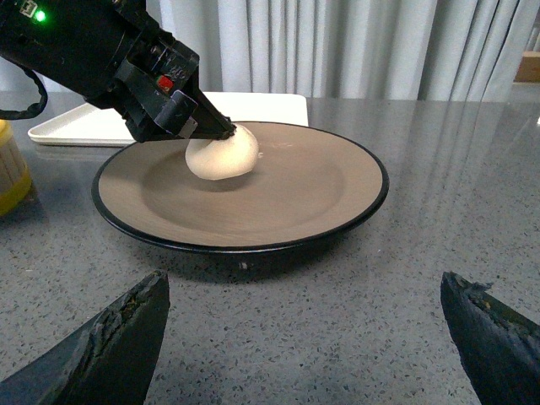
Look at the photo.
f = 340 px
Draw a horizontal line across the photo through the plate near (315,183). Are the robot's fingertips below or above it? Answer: below
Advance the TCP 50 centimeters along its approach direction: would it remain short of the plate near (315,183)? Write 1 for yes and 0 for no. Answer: 0
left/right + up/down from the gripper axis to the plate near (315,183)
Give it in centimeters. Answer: 3.2 to the right / 6.2 down
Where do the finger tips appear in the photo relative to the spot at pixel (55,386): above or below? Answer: above
